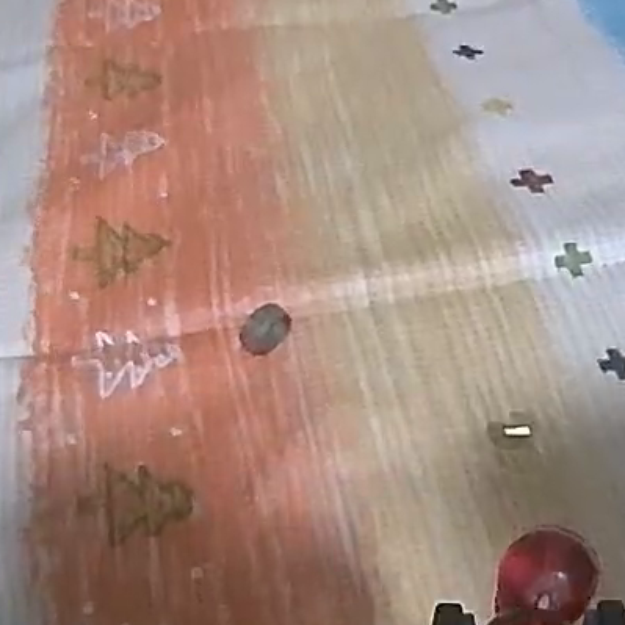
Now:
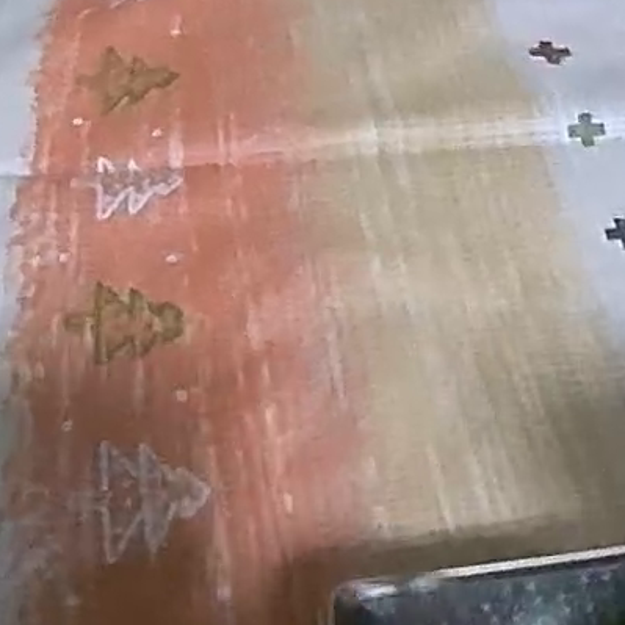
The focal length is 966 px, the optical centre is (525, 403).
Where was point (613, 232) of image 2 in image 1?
[606, 364]
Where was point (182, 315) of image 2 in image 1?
[191, 491]
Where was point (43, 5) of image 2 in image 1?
[32, 176]
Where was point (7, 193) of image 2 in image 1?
[11, 376]
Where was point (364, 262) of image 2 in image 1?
[363, 420]
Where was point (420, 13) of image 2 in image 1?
[401, 153]
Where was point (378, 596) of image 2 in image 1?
out of view
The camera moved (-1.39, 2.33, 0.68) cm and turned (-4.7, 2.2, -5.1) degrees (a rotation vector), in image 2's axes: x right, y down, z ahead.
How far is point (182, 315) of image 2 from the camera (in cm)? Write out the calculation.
Same point in image 1: (191, 491)
Lens distortion: too large to triangulate
Estimated depth ≈ 31.0 cm
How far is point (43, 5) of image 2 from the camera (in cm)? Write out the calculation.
Same point in image 1: (32, 176)
Lens distortion: too large to triangulate
Estimated depth ≈ 38.1 cm
